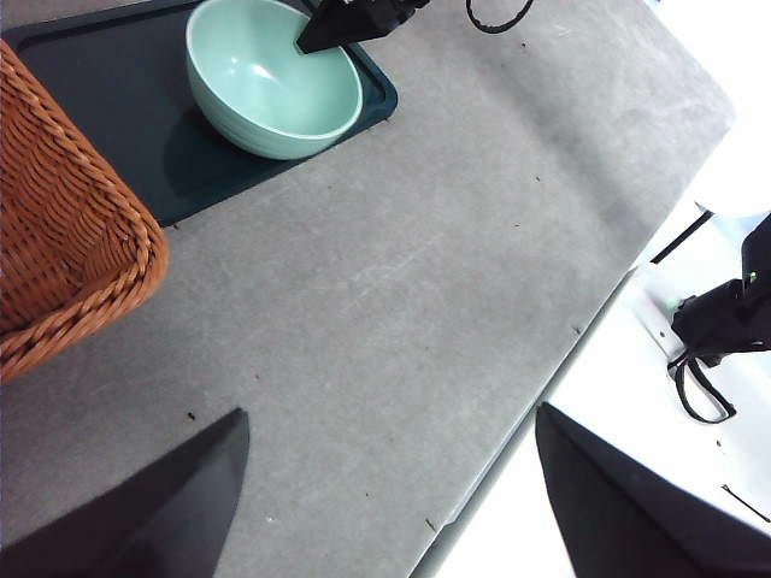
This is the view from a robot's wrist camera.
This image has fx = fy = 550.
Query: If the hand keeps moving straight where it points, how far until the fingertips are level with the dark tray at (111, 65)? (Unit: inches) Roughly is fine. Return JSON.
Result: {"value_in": 12}
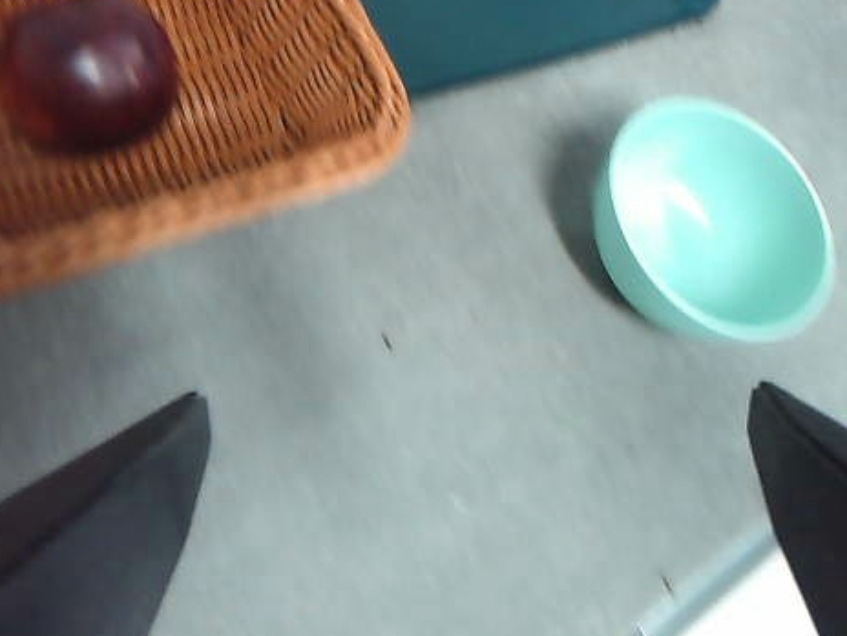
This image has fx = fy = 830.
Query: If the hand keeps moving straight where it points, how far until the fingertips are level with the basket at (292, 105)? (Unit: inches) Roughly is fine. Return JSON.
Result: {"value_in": 10}
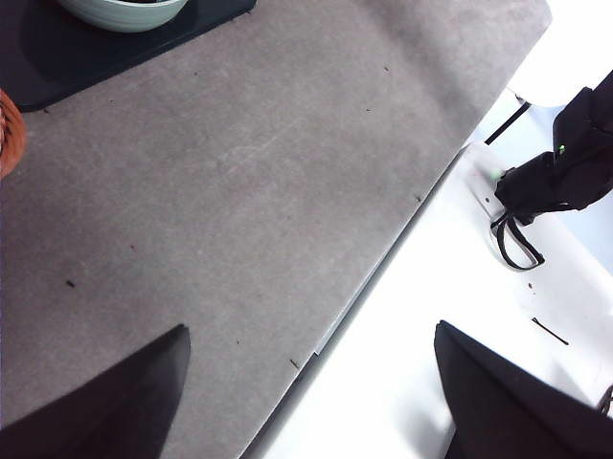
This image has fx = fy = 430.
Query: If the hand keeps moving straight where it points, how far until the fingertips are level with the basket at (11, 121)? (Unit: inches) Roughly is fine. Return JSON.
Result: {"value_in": 5}
